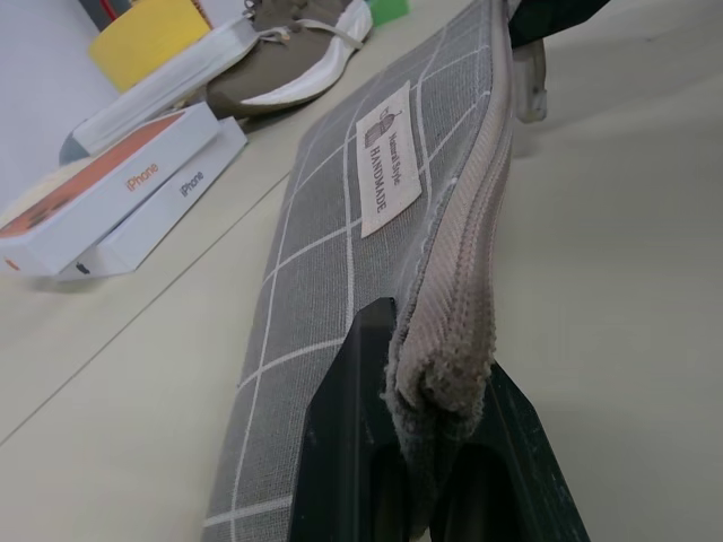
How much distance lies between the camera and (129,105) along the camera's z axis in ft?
1.400

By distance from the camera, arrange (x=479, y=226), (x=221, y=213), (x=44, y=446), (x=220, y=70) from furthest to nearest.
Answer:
(x=220, y=70), (x=221, y=213), (x=44, y=446), (x=479, y=226)

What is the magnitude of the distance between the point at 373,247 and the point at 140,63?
452 millimetres

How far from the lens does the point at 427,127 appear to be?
0.448 ft

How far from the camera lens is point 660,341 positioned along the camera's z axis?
11.5 centimetres

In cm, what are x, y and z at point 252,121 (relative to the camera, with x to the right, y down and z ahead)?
(-12.0, -16.9, 49.5)

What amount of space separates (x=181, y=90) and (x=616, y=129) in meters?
0.374

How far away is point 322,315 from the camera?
0.121 metres

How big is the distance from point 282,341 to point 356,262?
31mm

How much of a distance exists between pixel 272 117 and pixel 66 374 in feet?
1.067

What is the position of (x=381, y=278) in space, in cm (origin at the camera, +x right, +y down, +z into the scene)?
(0.5, 0.1, 11.3)

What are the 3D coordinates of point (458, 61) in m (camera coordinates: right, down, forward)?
(0.033, -0.071, 0.149)

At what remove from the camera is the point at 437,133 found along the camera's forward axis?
0.424 ft

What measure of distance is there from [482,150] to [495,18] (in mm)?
87

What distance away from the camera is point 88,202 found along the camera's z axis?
0.306 meters

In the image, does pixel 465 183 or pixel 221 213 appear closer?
pixel 465 183

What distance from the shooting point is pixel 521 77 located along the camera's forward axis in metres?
0.187

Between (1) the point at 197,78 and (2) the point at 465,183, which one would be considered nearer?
(2) the point at 465,183

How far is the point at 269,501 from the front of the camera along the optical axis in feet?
0.308

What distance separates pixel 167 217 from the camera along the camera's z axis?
35.1 cm

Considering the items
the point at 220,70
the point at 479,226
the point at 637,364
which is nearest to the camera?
the point at 479,226

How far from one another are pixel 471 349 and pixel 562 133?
18.7cm

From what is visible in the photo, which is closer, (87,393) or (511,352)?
(511,352)
